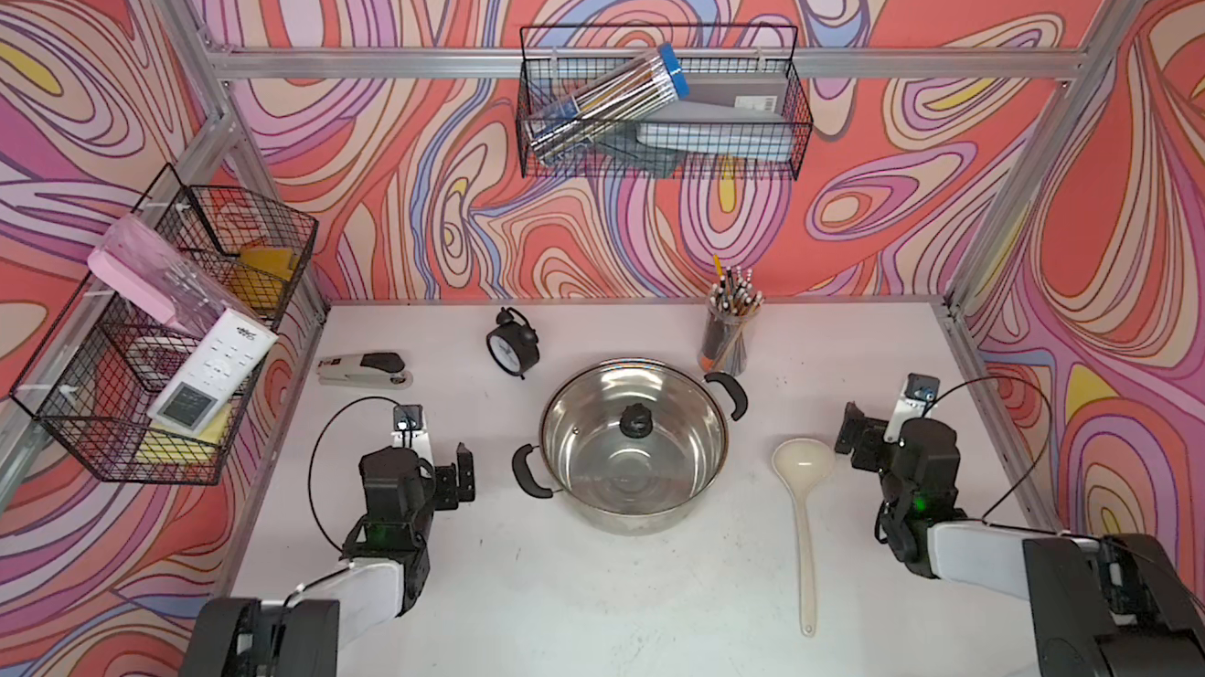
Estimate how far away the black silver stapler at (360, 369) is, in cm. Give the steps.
Opposite edges: (315, 369), (406, 369)
Actual size ≈ 15.2 cm
Apparent size = 406 − 315 = 91 px
Focal length ≈ 670 px
Distance from the camera = focal length × actual size ÷ apparent size = 670 × 15.2 ÷ 91 = 111.9 cm
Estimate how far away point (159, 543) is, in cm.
82.8
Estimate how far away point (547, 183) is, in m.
1.08
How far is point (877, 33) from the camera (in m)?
0.91
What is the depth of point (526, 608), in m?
0.90
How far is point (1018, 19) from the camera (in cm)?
89.4
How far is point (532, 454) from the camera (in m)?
0.89
